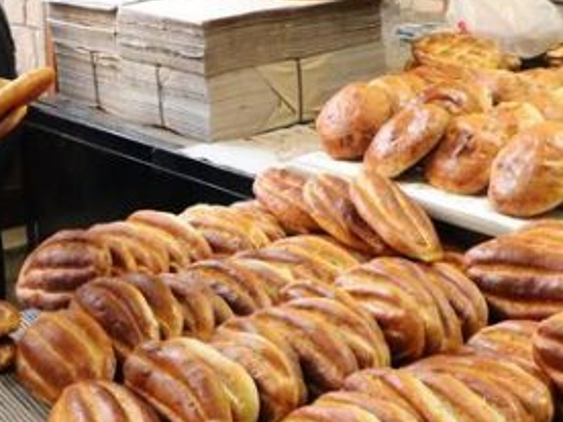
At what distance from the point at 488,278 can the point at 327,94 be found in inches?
48.2

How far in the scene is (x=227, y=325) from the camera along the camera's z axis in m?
1.67

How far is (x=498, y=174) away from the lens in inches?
80.4

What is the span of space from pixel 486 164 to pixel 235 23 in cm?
86

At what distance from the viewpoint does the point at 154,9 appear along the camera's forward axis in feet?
9.16

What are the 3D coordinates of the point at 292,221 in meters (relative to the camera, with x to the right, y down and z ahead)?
(0.02, 0.02, 2.16)

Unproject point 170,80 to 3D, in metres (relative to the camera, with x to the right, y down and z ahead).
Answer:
(-0.29, -0.35, 2.77)

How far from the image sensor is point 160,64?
9.17 ft

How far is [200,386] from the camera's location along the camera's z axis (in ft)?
4.82

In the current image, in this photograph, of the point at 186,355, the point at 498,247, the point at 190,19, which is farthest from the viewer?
the point at 190,19

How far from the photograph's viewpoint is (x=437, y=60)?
2832 mm

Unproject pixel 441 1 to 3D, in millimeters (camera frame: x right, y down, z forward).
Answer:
(1070, -1415, 7193)

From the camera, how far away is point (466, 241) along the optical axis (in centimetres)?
214

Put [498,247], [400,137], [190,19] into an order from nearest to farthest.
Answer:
1. [498,247]
2. [400,137]
3. [190,19]

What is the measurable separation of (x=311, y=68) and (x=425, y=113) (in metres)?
0.71

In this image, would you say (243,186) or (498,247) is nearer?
(498,247)

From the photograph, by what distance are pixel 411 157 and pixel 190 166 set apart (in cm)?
67

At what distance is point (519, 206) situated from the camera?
78.4 inches

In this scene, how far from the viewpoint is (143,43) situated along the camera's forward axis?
9.27 feet

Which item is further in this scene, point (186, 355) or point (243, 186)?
point (243, 186)

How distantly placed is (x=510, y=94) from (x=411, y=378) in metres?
1.17

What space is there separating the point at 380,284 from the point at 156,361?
406mm

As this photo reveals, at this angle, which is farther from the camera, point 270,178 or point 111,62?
point 111,62
